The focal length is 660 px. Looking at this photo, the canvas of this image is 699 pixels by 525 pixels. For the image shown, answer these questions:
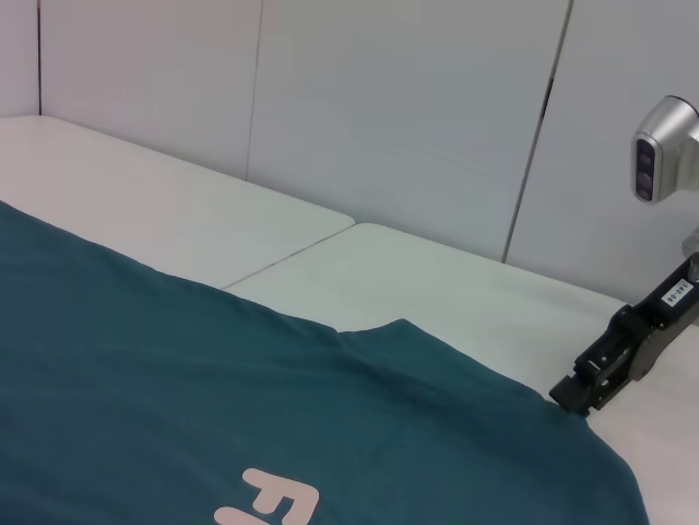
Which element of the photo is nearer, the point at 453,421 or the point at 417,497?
the point at 417,497

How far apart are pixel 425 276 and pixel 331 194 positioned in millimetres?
235

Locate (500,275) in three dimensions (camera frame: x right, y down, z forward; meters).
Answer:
(0.180, 0.010, 0.759)

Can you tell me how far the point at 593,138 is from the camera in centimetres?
75.0

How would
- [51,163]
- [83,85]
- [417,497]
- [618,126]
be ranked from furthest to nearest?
[83,85]
[51,163]
[618,126]
[417,497]

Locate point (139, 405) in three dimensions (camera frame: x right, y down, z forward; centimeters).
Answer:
(-12.7, 8.7, 41.8)

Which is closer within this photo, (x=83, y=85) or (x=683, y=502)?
(x=683, y=502)

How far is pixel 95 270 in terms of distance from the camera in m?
0.580

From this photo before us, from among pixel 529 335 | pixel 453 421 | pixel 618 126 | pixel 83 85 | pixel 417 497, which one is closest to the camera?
pixel 417 497

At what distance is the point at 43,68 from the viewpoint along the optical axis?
1.035 metres

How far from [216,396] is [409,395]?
13.5 cm

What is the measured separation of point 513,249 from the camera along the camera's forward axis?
2.694 feet

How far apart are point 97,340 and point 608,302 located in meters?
0.532

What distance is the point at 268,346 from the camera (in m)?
0.509

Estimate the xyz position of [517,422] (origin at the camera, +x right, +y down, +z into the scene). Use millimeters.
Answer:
(120, 108, 461)

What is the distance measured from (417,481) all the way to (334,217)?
49.8 centimetres

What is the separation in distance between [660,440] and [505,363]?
0.127 metres

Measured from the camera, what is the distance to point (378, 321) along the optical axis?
0.598m

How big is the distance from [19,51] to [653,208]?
35.27 inches

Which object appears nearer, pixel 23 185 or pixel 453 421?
pixel 453 421

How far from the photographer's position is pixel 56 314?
1.669 feet

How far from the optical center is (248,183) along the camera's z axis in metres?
0.927

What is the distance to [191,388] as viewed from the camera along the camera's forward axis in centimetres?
44.0
